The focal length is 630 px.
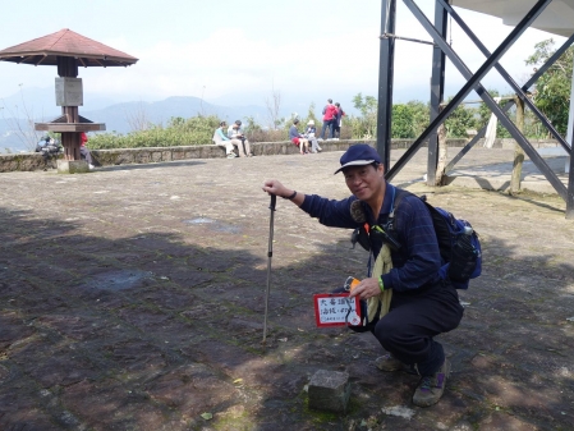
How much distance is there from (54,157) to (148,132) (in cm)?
524

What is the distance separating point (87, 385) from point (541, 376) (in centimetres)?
232

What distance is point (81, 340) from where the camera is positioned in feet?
12.2

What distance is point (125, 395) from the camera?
9.95 ft

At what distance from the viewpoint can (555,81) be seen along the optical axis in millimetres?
19846

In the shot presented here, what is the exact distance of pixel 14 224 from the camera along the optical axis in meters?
7.16

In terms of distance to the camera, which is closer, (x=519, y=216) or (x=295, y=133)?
(x=519, y=216)

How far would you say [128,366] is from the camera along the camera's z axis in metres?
3.37

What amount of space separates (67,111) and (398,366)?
10.9 meters

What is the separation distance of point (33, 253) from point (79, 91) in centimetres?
755

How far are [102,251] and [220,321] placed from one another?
88.7 inches

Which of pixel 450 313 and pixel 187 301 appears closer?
pixel 450 313

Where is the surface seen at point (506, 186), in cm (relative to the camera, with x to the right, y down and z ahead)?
(345, -46, 982)

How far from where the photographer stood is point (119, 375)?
3258 millimetres

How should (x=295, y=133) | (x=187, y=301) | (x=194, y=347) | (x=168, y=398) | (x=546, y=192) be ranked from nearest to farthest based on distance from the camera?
1. (x=168, y=398)
2. (x=194, y=347)
3. (x=187, y=301)
4. (x=546, y=192)
5. (x=295, y=133)

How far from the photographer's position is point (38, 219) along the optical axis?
7486 millimetres

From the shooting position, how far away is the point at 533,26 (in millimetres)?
13681

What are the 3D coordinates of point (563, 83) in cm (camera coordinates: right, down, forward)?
(871, -415, 1974)

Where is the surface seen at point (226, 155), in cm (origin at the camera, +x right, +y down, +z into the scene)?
(-173, -173, 1804)

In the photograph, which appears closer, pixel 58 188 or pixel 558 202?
pixel 558 202

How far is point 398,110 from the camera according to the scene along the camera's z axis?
25952mm

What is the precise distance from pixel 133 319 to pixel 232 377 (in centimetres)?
112

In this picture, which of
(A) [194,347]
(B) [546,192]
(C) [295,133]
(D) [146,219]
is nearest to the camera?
(A) [194,347]
